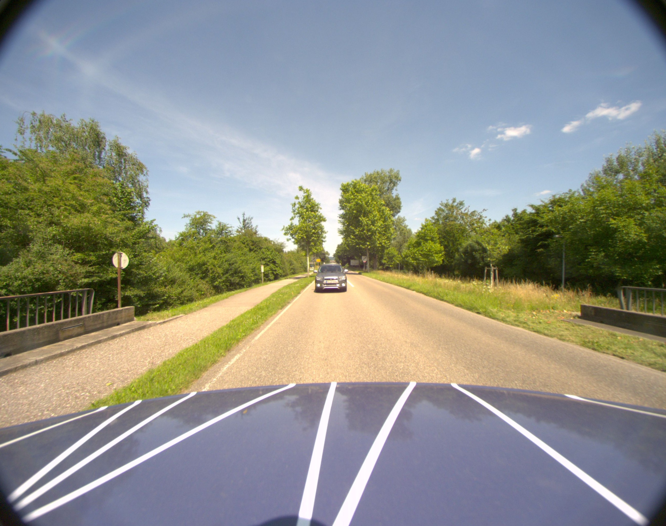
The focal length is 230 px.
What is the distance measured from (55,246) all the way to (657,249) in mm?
26485

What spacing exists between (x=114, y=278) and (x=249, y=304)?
4.85m

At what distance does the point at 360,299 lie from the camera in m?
10.8

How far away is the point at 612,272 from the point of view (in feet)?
44.6

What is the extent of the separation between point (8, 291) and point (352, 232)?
109ft

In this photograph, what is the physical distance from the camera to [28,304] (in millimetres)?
4841

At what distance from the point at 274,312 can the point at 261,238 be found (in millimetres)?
21546

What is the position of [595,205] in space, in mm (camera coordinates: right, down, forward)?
(15998, -3675, 14320)

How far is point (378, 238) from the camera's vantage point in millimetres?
37213

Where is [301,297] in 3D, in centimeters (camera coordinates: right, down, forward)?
(-170, 164, 1213)

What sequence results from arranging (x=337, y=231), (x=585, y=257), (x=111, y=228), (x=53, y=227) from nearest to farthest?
(x=53, y=227) < (x=111, y=228) < (x=585, y=257) < (x=337, y=231)

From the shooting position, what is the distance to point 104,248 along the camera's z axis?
7.57 metres

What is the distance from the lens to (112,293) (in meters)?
7.80

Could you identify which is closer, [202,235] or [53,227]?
[53,227]

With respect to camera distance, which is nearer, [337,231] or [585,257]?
[585,257]

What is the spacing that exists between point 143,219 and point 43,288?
7166mm

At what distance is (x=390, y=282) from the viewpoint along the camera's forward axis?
19099 millimetres

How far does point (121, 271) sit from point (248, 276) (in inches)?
493

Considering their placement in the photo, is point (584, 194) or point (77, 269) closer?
point (77, 269)

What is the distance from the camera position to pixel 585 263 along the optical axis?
16005 mm

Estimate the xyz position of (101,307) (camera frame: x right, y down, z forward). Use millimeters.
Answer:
(-7533, 1349, 7562)

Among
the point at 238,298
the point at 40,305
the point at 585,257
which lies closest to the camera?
the point at 40,305

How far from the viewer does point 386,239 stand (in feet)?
130
